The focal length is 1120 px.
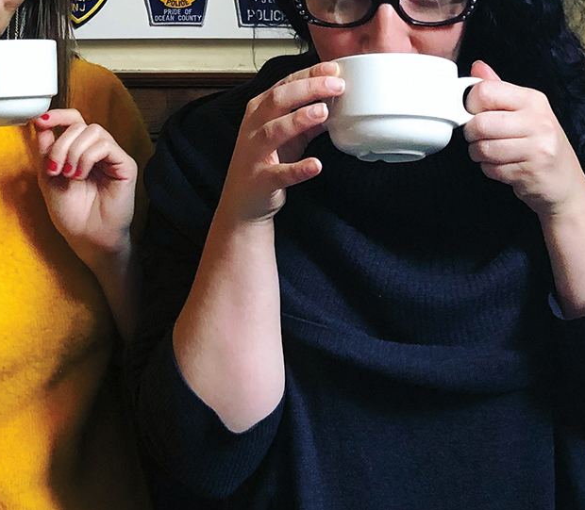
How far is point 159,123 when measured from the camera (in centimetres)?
166

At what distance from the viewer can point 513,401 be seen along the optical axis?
1.11m

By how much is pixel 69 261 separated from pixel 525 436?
1.68ft

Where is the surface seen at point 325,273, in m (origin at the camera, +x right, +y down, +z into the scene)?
(0.03, 0.02, 1.17)

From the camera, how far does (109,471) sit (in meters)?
1.24

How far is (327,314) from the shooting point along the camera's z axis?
113cm

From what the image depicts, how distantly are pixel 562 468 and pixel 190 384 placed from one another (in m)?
0.38

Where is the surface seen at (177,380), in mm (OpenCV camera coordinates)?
(-107, 116, 1037)

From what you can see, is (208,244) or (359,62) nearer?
(359,62)

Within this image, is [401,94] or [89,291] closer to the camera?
[401,94]

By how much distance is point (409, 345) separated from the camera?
111 centimetres

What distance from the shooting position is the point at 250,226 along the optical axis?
3.31 ft

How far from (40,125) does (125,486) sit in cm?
42

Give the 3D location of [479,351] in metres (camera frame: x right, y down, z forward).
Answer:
(0.18, 0.09, 1.09)

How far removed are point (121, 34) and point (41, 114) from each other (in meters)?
0.66

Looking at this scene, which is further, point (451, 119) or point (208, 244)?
point (208, 244)

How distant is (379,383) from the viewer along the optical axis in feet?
3.67

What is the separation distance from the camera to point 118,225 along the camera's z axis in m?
1.15

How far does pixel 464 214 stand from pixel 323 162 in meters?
0.16

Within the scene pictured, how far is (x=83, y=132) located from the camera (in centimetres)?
113

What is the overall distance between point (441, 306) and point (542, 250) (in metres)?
0.12
